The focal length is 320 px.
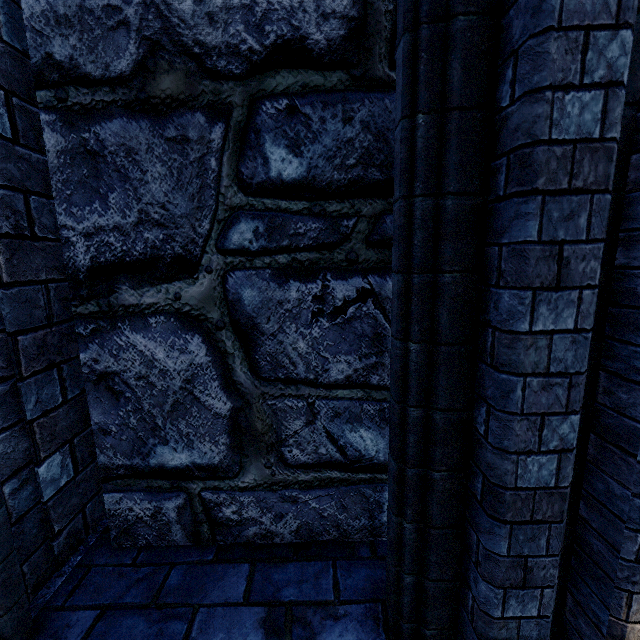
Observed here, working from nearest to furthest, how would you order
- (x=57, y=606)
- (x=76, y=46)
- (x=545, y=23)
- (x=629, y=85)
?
(x=545, y=23)
(x=629, y=85)
(x=76, y=46)
(x=57, y=606)

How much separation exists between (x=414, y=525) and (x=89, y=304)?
1508 millimetres

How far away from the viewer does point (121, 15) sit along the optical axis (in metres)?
1.16

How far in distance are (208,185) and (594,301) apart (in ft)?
4.26

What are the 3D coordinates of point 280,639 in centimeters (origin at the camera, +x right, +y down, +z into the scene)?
(-15, 118, 118)

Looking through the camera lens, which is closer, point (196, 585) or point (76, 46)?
point (76, 46)

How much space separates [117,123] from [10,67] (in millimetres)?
524

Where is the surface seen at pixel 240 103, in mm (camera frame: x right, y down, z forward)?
(-303, -824, 1218)

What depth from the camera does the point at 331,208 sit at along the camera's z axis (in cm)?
129

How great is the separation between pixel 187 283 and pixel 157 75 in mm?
778

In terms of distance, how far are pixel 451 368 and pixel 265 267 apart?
32.1 inches

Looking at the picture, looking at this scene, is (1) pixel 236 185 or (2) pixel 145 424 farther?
(2) pixel 145 424

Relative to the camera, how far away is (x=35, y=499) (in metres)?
1.35

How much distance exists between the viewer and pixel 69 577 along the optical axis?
4.69 ft

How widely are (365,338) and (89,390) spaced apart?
1248 mm

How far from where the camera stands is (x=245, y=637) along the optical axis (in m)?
1.19

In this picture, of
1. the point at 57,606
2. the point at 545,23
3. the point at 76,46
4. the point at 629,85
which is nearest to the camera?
the point at 545,23

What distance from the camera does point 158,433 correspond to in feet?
4.81

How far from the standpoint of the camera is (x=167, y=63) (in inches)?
46.9

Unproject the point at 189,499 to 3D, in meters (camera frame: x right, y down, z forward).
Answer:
(-0.62, 0.86, 1.53)

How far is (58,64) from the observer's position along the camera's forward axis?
1188mm

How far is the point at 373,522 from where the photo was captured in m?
1.56

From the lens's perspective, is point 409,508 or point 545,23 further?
point 409,508
